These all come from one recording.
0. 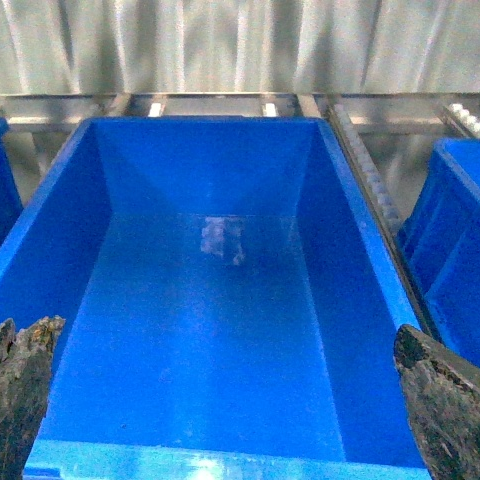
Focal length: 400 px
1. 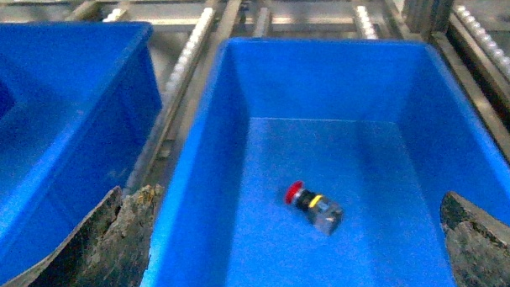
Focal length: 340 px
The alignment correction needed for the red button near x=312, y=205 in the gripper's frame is 2.0 in to the right and 10.2 in down.
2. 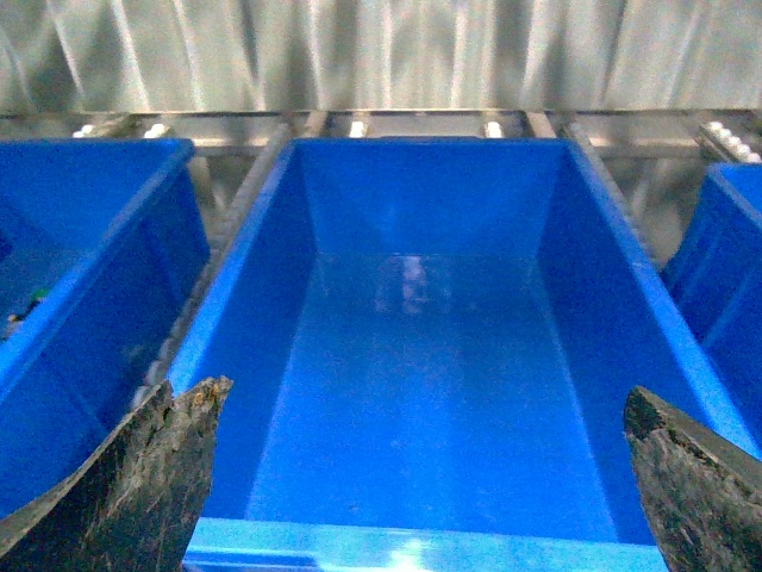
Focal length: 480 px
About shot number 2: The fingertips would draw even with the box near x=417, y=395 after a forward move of 12.4 in.
